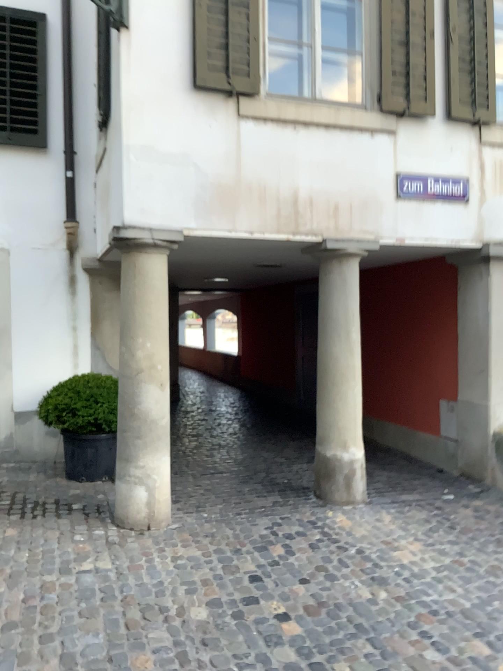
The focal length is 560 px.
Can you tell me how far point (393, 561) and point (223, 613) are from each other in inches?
47.8

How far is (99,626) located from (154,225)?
8.49 ft

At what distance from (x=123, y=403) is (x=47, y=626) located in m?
1.66

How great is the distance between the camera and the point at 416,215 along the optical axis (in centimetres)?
492

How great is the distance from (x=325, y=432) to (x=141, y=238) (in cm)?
219

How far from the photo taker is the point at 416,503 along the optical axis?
467 centimetres

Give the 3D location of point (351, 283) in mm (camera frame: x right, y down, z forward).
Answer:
(845, -378, 4730)

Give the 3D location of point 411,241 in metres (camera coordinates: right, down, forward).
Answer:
(1.39, -0.75, 4.88)

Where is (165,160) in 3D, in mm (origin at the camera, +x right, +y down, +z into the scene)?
(-635, -1250, 4191)

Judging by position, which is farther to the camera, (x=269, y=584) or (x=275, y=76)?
(x=275, y=76)

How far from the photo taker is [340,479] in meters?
4.69

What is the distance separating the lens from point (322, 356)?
476cm

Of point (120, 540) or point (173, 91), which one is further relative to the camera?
point (173, 91)

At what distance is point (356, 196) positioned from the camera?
473 cm

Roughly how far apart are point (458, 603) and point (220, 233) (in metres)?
2.89

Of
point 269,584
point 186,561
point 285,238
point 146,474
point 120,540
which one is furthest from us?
point 285,238

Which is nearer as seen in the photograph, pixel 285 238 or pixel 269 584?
pixel 269 584

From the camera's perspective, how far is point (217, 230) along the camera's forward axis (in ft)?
14.1

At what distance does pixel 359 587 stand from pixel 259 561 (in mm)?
655

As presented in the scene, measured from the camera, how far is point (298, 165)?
4.57 meters

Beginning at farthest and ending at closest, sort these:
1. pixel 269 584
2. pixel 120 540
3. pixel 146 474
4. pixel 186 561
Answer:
pixel 146 474
pixel 120 540
pixel 186 561
pixel 269 584

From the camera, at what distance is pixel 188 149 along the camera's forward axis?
4.25 metres

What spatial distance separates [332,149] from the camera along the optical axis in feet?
15.3
